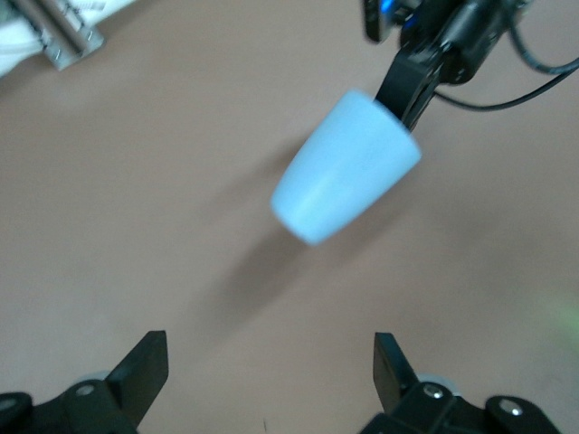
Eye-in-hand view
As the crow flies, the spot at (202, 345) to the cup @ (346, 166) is 398 mm.
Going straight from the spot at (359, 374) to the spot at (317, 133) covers 432 mm.
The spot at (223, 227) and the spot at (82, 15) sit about 401 mm from each other.
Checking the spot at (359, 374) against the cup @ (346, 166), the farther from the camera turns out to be the spot at (359, 374).
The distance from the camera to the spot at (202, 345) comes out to 542 mm.
